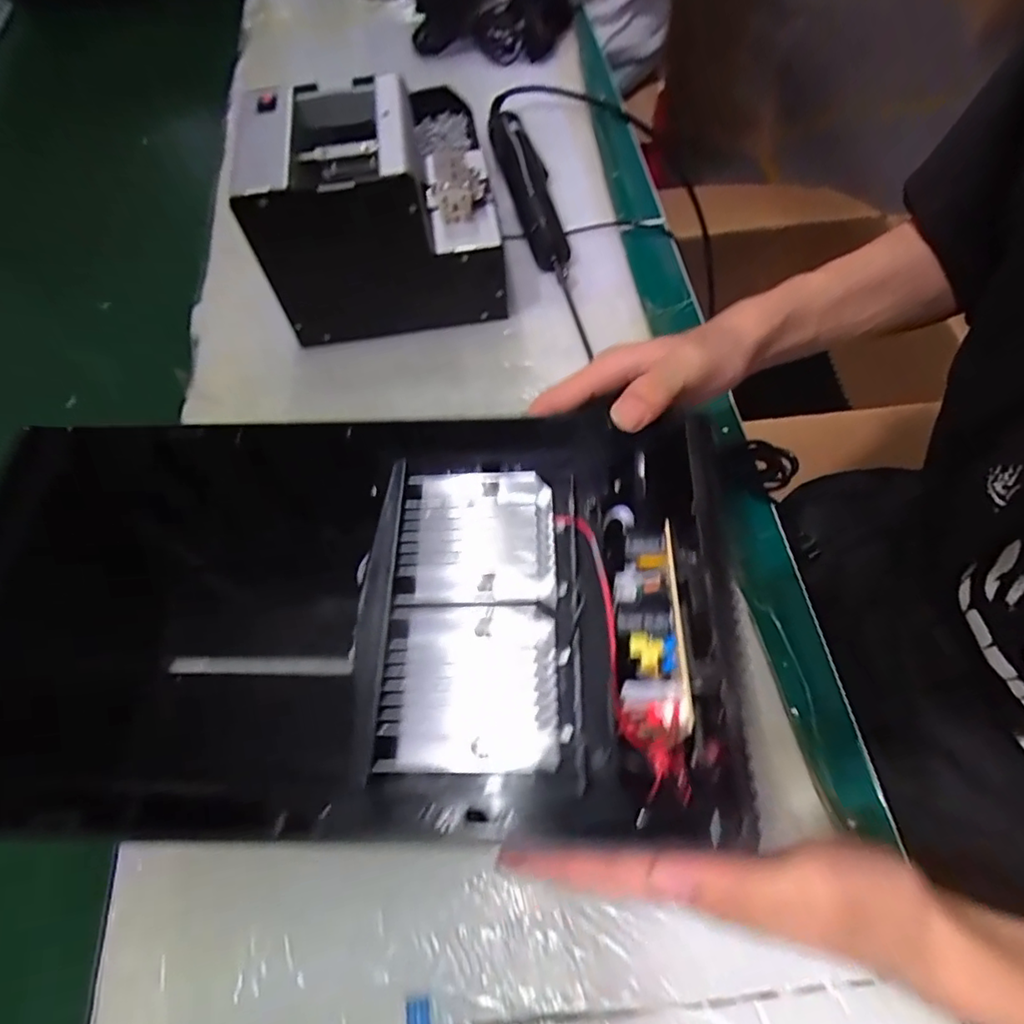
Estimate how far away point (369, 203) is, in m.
0.42
